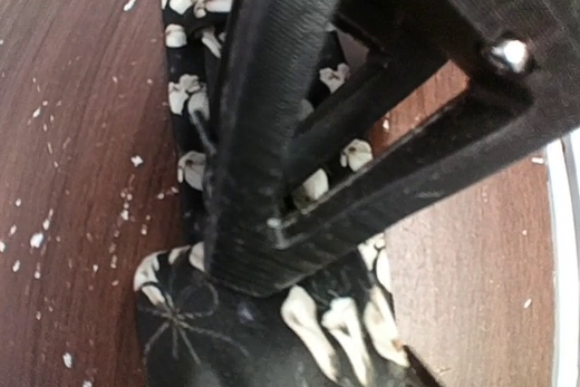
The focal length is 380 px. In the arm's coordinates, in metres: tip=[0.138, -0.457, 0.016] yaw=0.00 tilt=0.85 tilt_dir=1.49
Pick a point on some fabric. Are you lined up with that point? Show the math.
Fabric: pixel (310, 356)
Where the gripper would land if it went straight down: (296, 364)
Gap right in the image ≈ 0.000 m
Gap up in the image ≈ 0.005 m
Image right, in the arm's axes = (cos(yaw), sin(yaw)) = (cos(0.00), sin(0.00)) = (1.000, 0.000)
Image up, in the arm's axes = (-sin(yaw), cos(yaw)) = (0.000, 1.000)
Move = gap right * image right + gap up * image up = 0.000 * (1.000, 0.000) + 0.005 * (0.000, 1.000) = (0.000, 0.005) m
Target = tip + move = (0.138, -0.457) + (0.000, 0.005) = (0.138, -0.452) m
Length of the move = sqrt(0.000^2 + 0.005^2) = 0.005 m
Lined up (within 0.02 m)? 0.005 < 0.02, so yes
